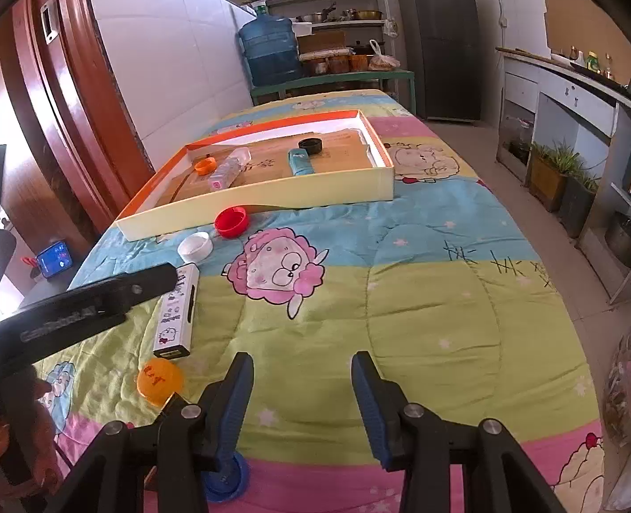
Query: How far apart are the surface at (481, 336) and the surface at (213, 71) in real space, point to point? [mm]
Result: 1021 millimetres
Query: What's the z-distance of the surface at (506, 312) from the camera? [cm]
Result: 13.8 centimetres
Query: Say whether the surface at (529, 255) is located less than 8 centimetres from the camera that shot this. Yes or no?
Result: no
